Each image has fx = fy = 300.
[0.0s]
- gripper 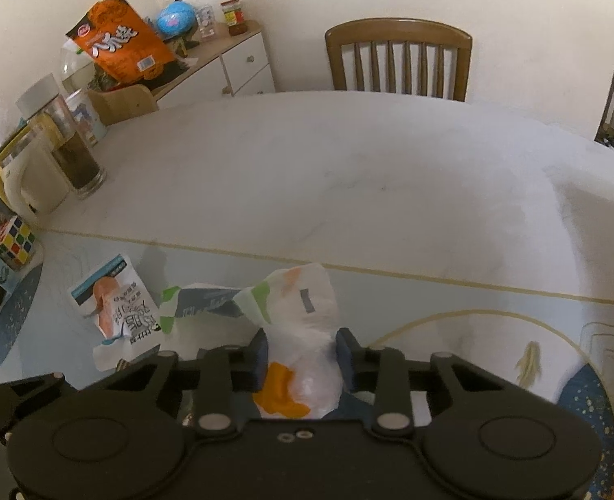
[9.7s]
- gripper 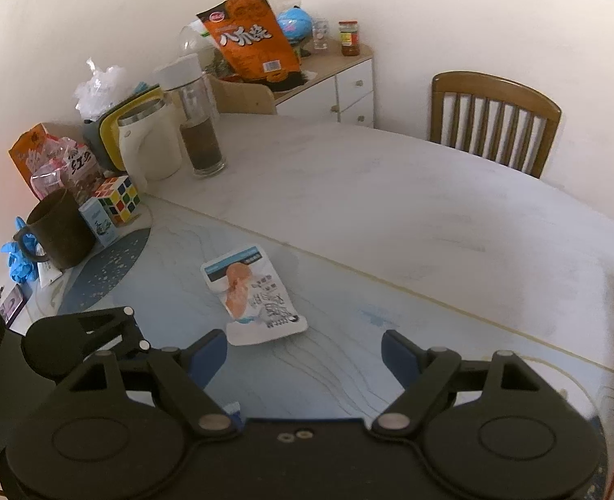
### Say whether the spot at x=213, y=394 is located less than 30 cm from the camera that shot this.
Yes.

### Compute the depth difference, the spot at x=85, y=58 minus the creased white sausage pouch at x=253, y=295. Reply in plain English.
Measured from the camera, the spot at x=85, y=58 sits behind the creased white sausage pouch at x=253, y=295 by 17.2 cm.

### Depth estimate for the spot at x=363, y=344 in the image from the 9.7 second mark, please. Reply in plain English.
The picture puts the spot at x=363, y=344 in the image from the 9.7 second mark at a depth of 25.2 cm.

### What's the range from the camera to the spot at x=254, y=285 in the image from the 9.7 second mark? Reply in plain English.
The z-distance from the camera to the spot at x=254, y=285 in the image from the 9.7 second mark is 29.0 cm.

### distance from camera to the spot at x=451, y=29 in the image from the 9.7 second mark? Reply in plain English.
The distance between the lens and the spot at x=451, y=29 in the image from the 9.7 second mark is 72.2 cm.

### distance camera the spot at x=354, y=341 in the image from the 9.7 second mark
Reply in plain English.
The spot at x=354, y=341 in the image from the 9.7 second mark has a depth from the camera of 25.5 cm.

